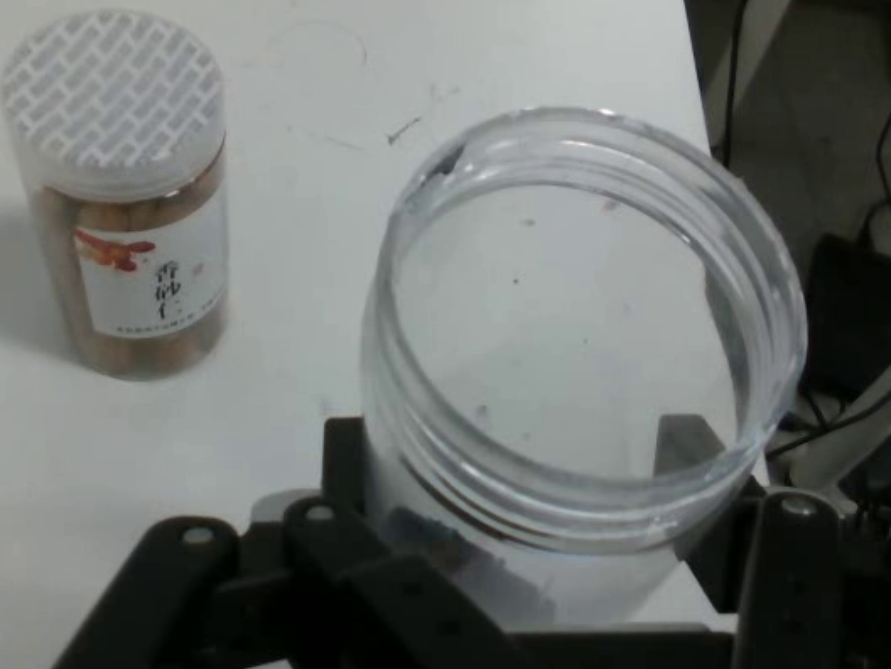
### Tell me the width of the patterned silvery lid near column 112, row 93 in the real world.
61 millimetres or so.

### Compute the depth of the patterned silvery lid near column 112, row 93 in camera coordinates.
Around 297 millimetres.

